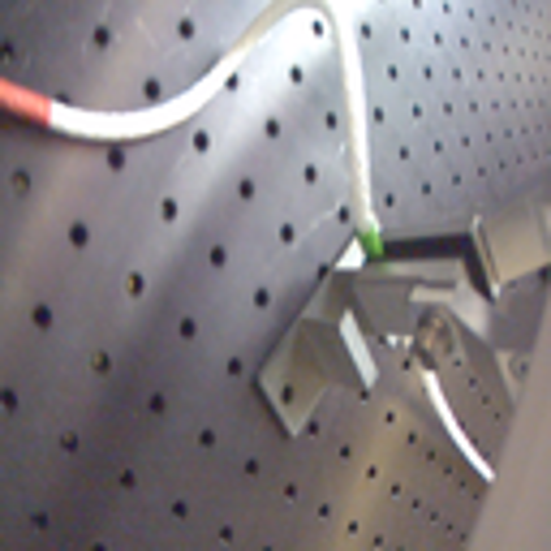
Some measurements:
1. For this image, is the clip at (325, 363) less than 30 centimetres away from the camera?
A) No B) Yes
B)
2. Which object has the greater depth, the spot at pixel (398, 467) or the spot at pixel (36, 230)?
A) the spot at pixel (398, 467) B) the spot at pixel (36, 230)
A)
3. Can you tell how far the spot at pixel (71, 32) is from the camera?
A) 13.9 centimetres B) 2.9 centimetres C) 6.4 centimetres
A)
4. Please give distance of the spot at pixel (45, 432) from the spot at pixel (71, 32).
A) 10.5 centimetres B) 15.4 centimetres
A)
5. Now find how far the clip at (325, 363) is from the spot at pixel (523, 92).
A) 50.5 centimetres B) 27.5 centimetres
B)
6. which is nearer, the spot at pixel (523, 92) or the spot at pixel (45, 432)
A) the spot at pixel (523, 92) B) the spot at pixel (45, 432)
B)
